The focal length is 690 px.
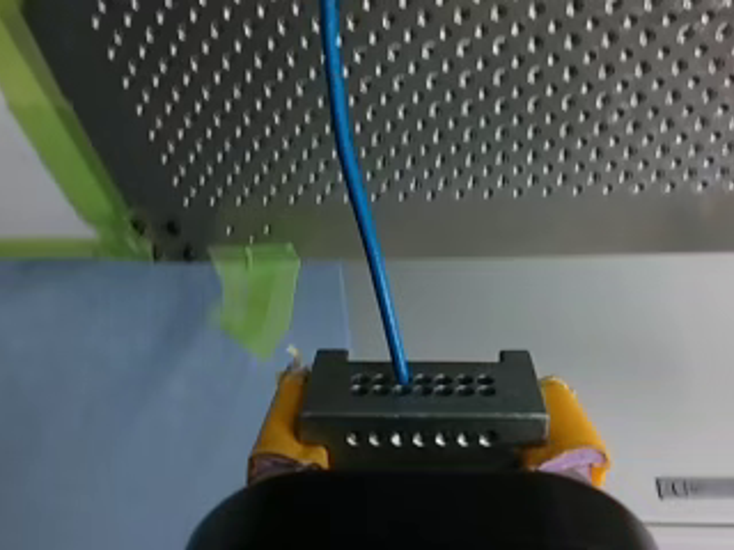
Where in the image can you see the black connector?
(420, 397)

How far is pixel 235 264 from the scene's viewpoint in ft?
1.871

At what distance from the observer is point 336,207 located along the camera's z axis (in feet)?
1.660

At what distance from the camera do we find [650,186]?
45.4 centimetres

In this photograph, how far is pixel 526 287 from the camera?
940 mm

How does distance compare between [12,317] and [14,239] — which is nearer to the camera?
[14,239]

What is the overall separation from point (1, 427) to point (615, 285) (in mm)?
768

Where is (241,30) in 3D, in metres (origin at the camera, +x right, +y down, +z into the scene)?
(-0.071, -0.140, 0.408)

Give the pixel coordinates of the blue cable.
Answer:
(358, 195)

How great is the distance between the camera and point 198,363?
2.486 feet

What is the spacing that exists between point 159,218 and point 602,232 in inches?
13.05

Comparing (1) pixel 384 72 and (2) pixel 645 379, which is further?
(2) pixel 645 379

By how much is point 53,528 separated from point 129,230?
462 mm

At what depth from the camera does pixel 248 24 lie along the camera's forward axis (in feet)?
1.327

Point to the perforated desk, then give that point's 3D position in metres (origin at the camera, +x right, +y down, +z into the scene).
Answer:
(615, 104), at (0.149, -0.103, 0.409)

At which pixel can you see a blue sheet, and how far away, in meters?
[65, 379], 0.755 meters

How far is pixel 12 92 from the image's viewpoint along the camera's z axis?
0.466 m

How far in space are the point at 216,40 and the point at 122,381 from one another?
1.512ft

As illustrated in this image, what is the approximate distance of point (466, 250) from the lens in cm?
52.3

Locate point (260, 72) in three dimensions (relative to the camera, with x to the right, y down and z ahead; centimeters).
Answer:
(-6.4, -12.2, 42.7)

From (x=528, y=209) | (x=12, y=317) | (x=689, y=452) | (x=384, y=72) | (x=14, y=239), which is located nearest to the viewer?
(x=384, y=72)
